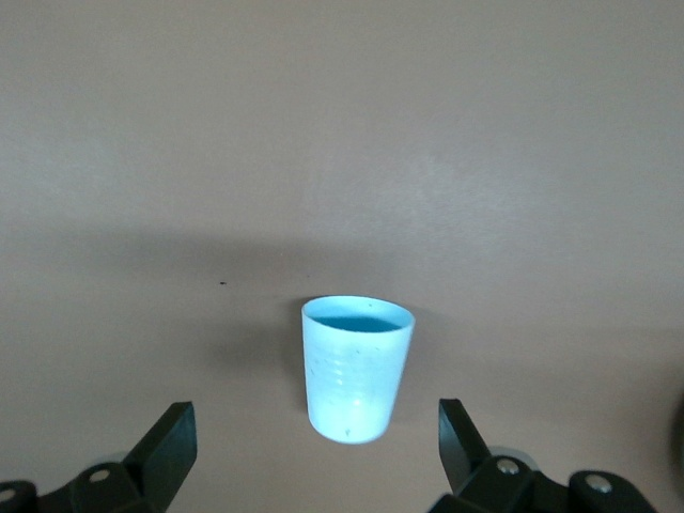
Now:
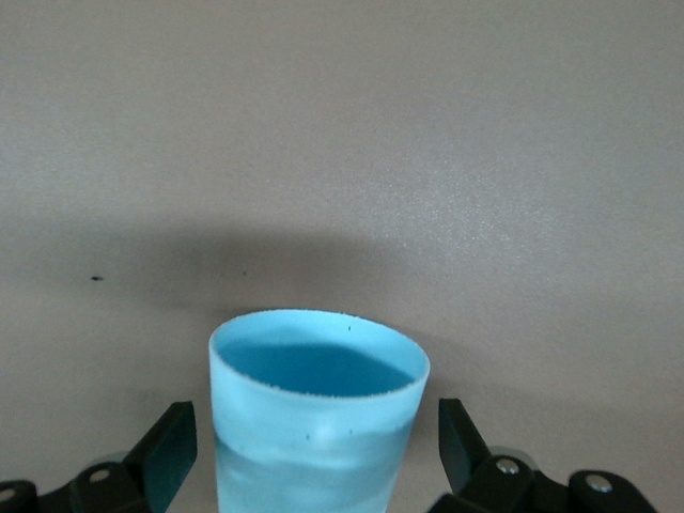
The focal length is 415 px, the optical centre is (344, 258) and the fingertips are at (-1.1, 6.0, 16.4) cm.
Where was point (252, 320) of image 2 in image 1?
[315, 303]
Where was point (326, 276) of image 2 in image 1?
[355, 275]
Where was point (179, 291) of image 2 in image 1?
[270, 289]
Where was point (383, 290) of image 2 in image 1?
[388, 282]
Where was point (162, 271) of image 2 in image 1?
[260, 276]
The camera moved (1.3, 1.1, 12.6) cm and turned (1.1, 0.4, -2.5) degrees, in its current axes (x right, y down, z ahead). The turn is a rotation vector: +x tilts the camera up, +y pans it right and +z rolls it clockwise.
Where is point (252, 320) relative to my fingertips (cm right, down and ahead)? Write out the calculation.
Match in image 1: (315, 303)
Lens distortion: small
Without the rotation = (315, 303) rotated by (-1.1, -0.4, 2.5) degrees = (310, 310)
Disparity in x = 310 − 252 = 58 px
Pixels from centre = 310 − 344 = -34 px
Depth = (focal length × move right − pixels from centre × move ahead) ÷ disparity = (415 × 1.3 − (-34) × 12.6) ÷ 58 = (539.5 − (-428.4)) ÷ 58 = 967.9 ÷ 58 = 16.7 cm
Right of the camera = (x − centre x) × depth ÷ focal length = (252 − 344) × 16.7 ÷ 415 = -3.7 cm
Down from the camera = (y − centre y) × depth ÷ focal length = (320 − 258) × 16.7 ÷ 415 = 2.5 cm
Offset = (right, down, depth) − fingertips = (-3.7, 2.5, 16.7) − (-1.1, 6.0, 16.4) = (-2.6, -3.5, 0.3) cm
If I closed now, would that point be between the fingertips? no
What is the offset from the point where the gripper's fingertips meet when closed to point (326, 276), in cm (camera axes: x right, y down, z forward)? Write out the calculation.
Match in image 1: (355, 275)
Lens distortion: small
Without the rotation = (355, 275) rotated by (-1.1, -0.4, 2.5) degrees = (351, 283)
Disparity in x = 351 − 326 = 25 px
Pixels from centre = 351 − 344 = 7 px
Depth = (focal length × move right − pixels from centre × move ahead) ÷ disparity = (415 × 1.3 − 7 × 12.6) ÷ 25 = (539.5 − 88.2) ÷ 25 = 451.3 ÷ 25 = 18.1 cm
Right of the camera = (x − centre x) × depth ÷ focal length = (326 − 344) × 18.1 ÷ 415 = -0.8 cm
Down from the camera = (y − centre y) × depth ÷ focal length = (276 − 258) × 18.1 ÷ 415 = 0.8 cm
Offset = (right, down, depth) − fingertips = (-0.8, 0.8, 18.1) − (-1.1, 6.0, 16.4) = (0.3, -5.2, 1.7) cm
If I closed now, would that point be between the fingertips? no
